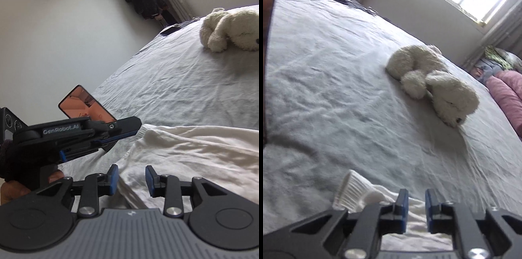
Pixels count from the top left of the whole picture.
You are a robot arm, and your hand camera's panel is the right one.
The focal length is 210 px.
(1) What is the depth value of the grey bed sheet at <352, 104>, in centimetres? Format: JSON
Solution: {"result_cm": 34.1}
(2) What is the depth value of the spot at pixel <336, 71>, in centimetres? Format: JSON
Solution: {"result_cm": 38.9}
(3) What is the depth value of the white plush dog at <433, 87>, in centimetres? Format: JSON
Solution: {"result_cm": 50.2}
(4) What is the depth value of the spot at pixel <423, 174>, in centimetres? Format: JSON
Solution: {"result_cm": 30.5}
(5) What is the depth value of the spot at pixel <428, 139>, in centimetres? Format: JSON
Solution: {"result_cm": 39.3}
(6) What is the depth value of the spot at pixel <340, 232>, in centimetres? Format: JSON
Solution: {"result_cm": 7.7}
